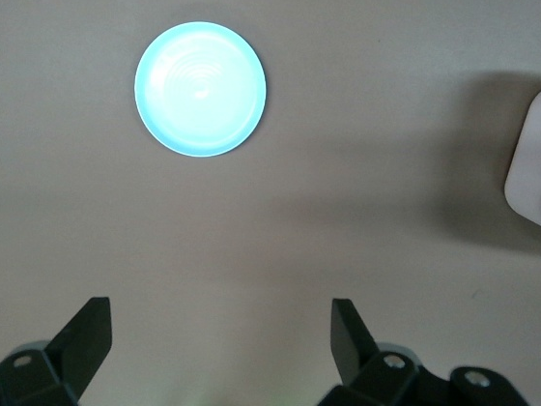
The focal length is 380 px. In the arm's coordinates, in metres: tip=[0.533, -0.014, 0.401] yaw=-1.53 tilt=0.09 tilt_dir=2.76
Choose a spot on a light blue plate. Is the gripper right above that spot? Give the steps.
Light blue plate: pixel (199, 84)
Going straight down, the gripper lands at: (248, 173)
Gap right in the image ≈ -0.068 m
Gap up in the image ≈ 0.132 m
Image right, in the arm's axes = (cos(yaw), sin(yaw)) = (cos(-1.53), sin(-1.53)) = (0.041, -0.999)
Image up, in the arm's axes = (-sin(yaw), cos(yaw)) = (0.999, 0.041)
Move = gap right · image right + gap up · image up = -0.068 · (0.041, -0.999) + 0.132 · (0.999, 0.041) = (0.129, 0.073) m
Target = tip + move = (0.533, -0.014) + (0.129, 0.073) = (0.662, 0.059) m
Length of the move = √(0.129² + 0.073²) = 0.148 m
Lined up (within 0.02 m)? 0.148 ≥ 0.02, so no
